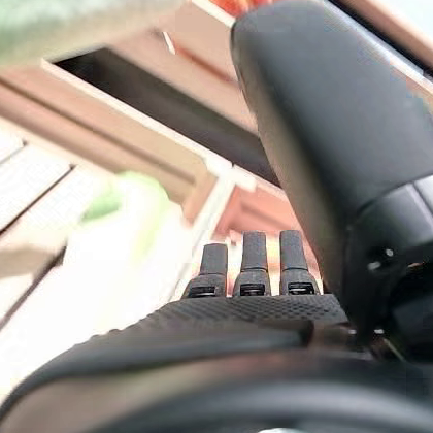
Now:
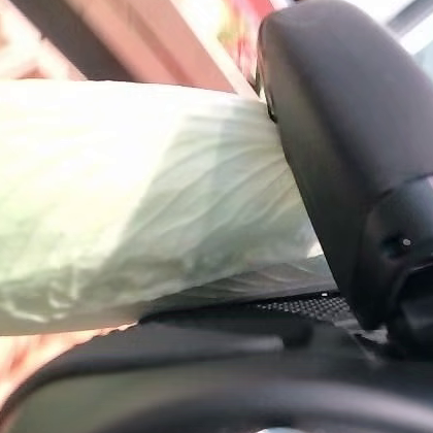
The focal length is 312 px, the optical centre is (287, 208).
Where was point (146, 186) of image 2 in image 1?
out of view
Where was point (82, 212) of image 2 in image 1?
out of view
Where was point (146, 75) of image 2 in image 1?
hidden
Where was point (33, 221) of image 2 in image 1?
out of view
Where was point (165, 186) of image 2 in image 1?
out of view
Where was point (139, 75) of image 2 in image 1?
hidden
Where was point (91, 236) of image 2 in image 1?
out of view
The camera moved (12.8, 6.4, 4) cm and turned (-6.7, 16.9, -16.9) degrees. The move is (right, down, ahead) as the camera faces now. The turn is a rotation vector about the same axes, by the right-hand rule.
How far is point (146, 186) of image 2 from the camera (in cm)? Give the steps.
Same point in image 1: out of view, so can't triangulate
Depth by eye: about 8.6 cm
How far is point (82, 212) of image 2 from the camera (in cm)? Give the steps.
Same point in image 1: out of view, so can't triangulate
Depth by eye: about 8.5 cm
